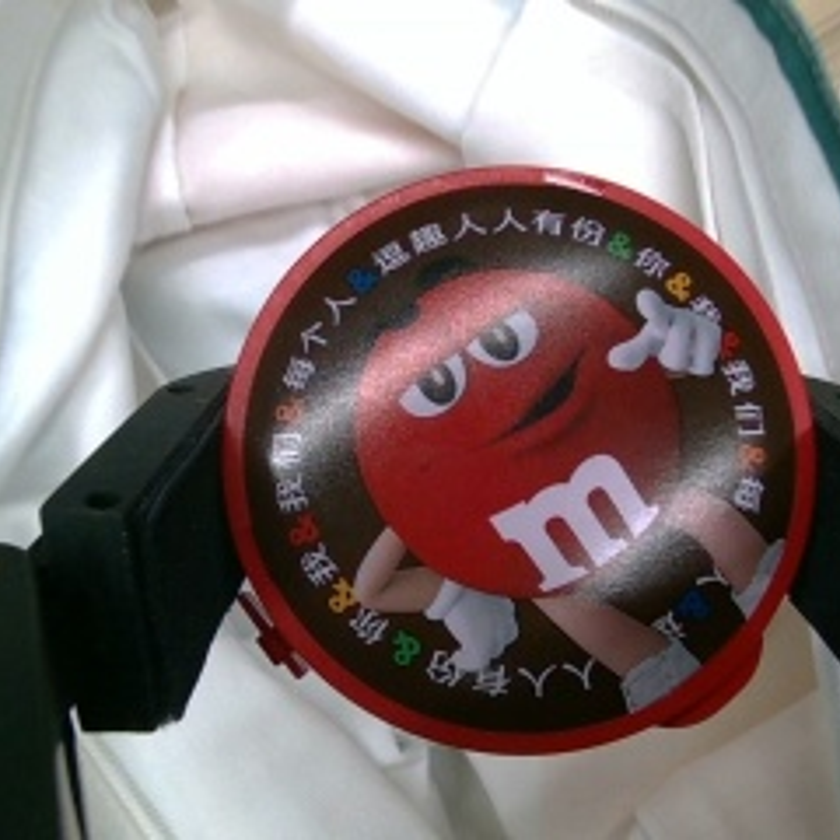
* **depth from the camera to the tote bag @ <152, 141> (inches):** 9
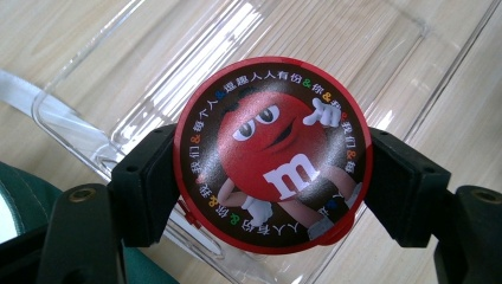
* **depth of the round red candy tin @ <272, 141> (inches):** 3
